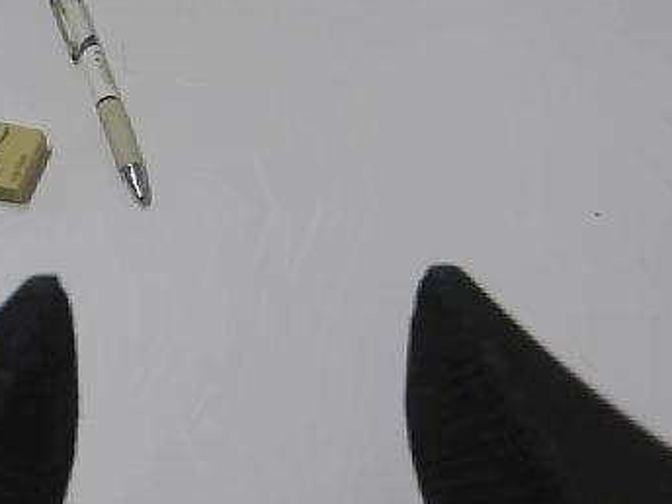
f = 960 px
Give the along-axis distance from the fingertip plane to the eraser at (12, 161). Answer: Around 10.4 in to go.
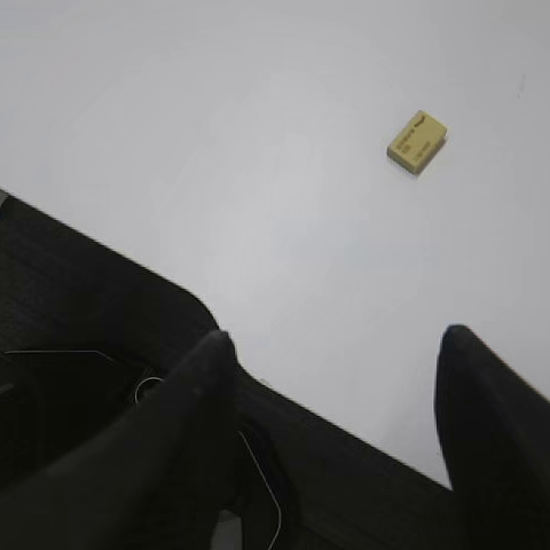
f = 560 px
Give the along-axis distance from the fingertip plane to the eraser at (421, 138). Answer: Around 9.0 in to go.
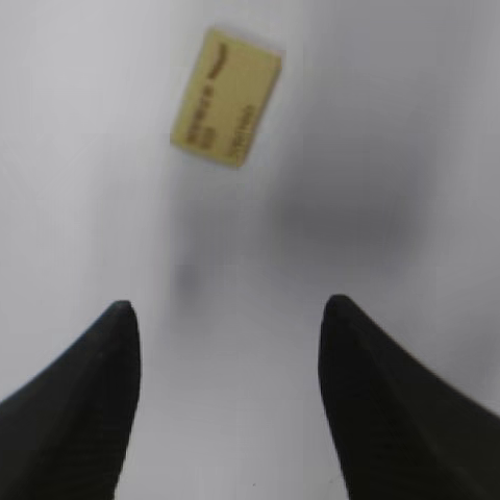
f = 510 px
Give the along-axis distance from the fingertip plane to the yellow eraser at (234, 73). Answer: Around 1.5 in to go.
